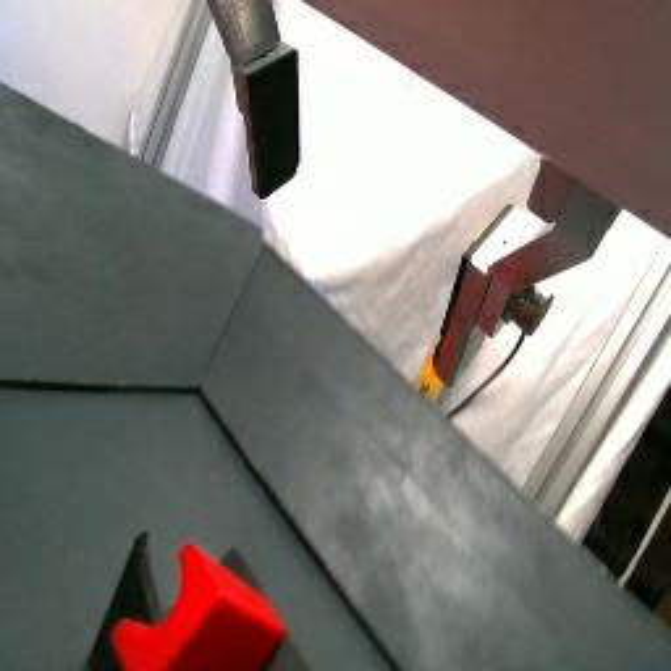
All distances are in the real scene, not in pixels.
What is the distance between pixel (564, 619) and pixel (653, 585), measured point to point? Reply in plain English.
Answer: I'd say 285.6cm.
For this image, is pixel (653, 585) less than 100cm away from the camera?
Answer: no
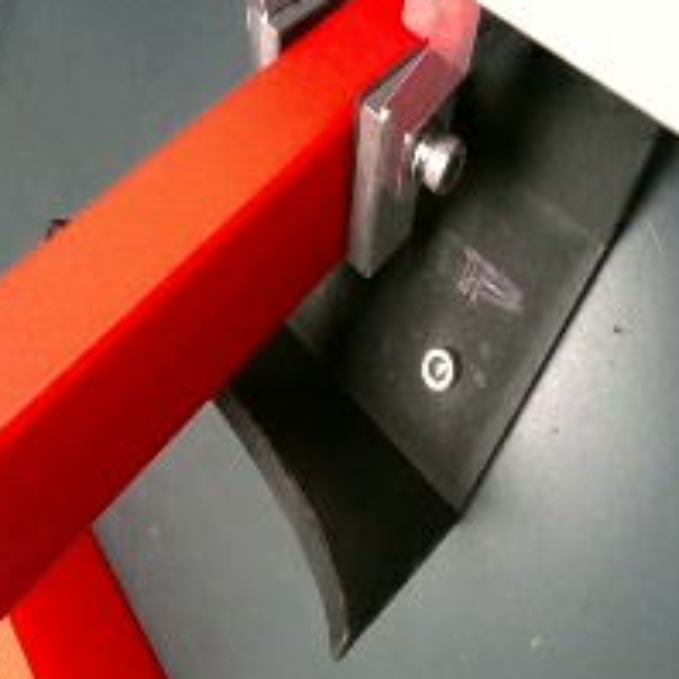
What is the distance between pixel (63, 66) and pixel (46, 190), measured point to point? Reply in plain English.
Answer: I'd say 5.0cm.
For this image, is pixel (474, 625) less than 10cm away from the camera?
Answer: no
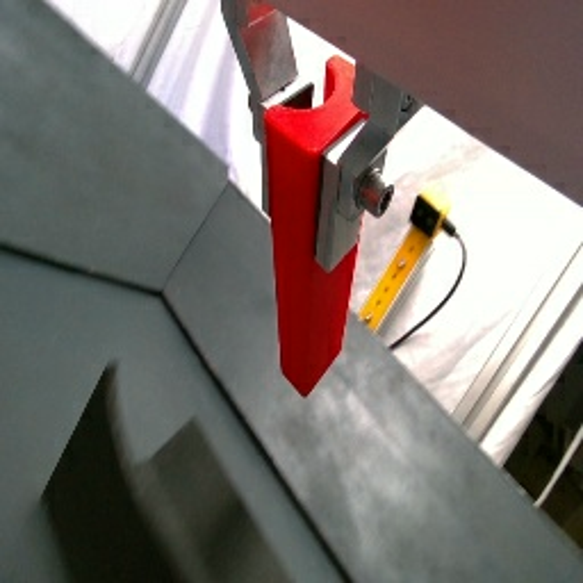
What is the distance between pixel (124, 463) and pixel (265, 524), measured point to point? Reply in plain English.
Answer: I'd say 18.1cm.
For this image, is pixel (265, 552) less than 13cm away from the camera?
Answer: no
